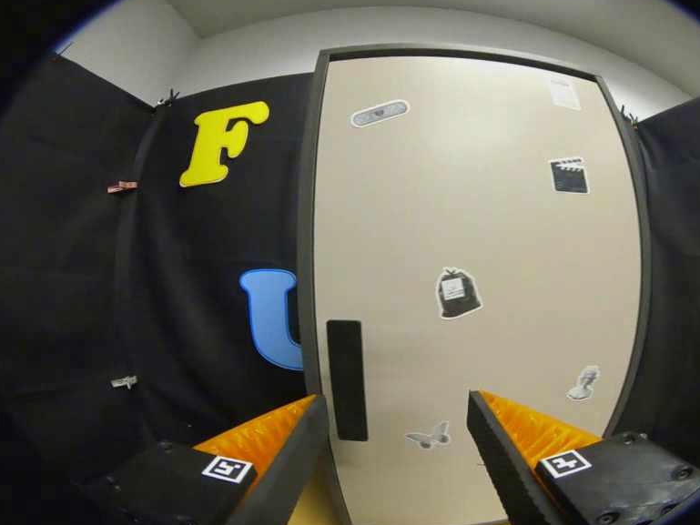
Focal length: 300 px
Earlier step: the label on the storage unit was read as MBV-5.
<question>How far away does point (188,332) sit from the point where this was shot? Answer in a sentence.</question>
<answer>Point (188,332) lies at roughly 27.7 inches from the camera.</answer>
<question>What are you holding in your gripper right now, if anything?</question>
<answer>Nothing, it's empty</answer>
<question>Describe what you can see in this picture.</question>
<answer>Your open gripper with orange finger pads faces a beige, dark-framed door with a black handle and several stickers, beside black cloth with a yellow letter F and a blue letter on it.</answer>
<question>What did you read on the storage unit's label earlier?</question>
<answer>MBV-5</answer>
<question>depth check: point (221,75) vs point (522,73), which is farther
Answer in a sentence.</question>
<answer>Of point (221,75) and point (522,73), the camera is farther from point (221,75).</answer>
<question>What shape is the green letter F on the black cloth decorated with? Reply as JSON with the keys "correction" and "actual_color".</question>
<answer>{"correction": "The letter F is not green, and it has no decoration that can be seen.", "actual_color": "yellow"}</answer>
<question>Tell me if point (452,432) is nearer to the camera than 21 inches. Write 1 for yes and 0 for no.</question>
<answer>1</answer>
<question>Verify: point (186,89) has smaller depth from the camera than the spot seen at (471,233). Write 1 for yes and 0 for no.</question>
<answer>0</answer>
